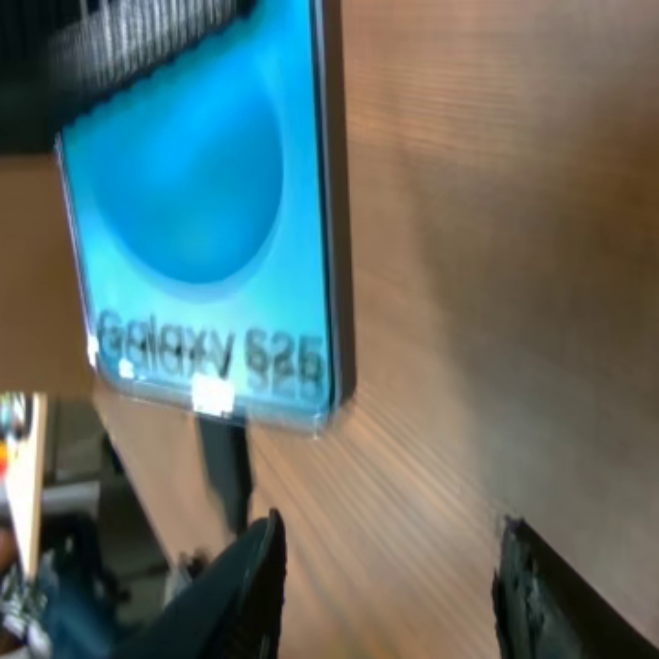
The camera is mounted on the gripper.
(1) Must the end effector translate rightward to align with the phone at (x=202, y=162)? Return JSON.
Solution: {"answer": false}
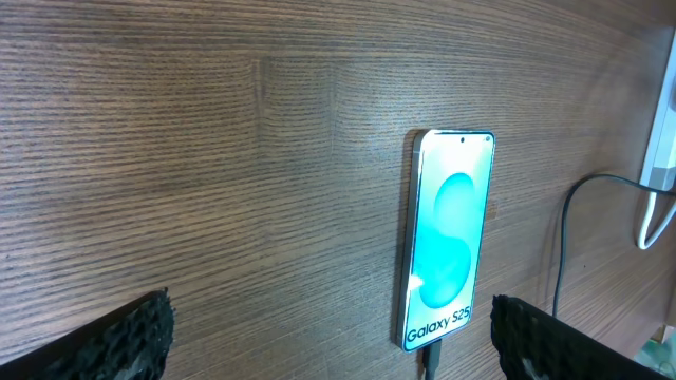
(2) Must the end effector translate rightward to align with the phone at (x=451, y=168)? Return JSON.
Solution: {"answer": true}
